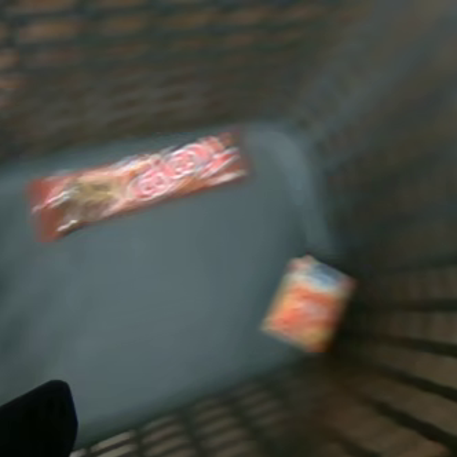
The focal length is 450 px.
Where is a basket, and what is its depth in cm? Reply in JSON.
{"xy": [386, 98], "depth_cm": 33.0}
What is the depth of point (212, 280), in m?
0.398
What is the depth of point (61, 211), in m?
0.355
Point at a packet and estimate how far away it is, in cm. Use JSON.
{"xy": [77, 198], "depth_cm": 35.8}
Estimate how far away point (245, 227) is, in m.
0.414
